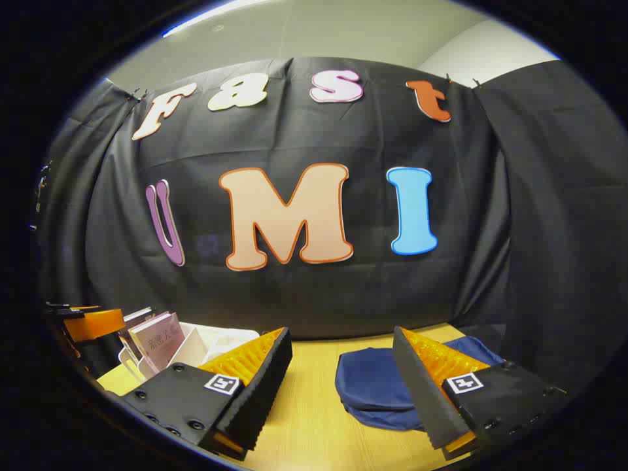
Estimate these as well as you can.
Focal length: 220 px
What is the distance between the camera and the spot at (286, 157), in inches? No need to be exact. 22 inches
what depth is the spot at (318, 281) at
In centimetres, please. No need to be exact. 61 centimetres
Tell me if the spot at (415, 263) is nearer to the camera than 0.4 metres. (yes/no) No
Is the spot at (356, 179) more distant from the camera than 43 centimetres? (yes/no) Yes
